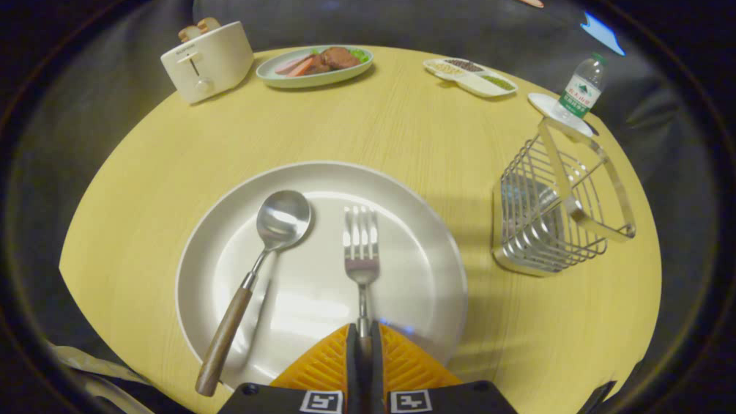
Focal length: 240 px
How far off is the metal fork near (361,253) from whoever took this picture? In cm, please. 17.4
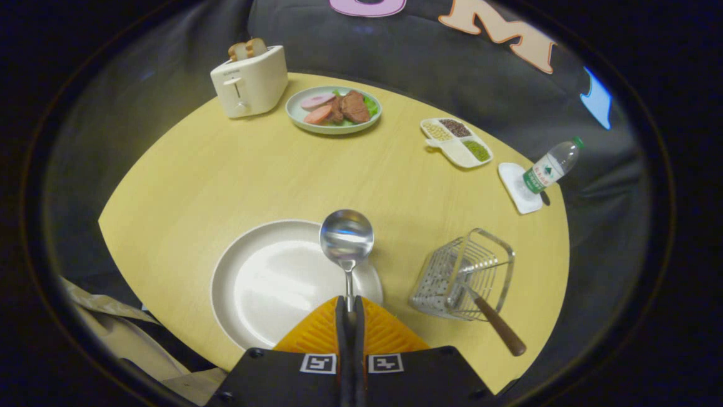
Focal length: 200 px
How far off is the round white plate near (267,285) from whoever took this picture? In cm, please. 22.0
